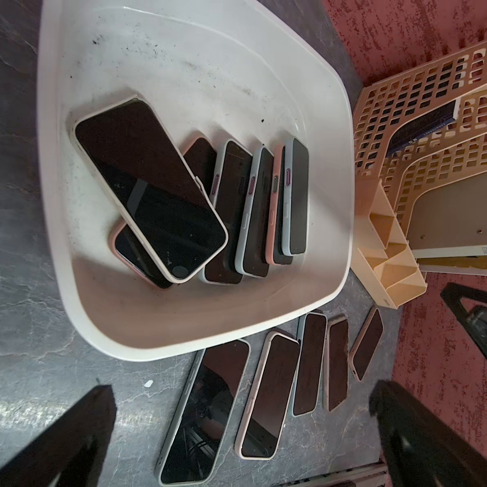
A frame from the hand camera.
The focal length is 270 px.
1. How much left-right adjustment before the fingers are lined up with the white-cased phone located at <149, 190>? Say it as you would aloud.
left by eight centimetres
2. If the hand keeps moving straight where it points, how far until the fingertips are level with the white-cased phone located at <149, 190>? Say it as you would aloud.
seventeen centimetres
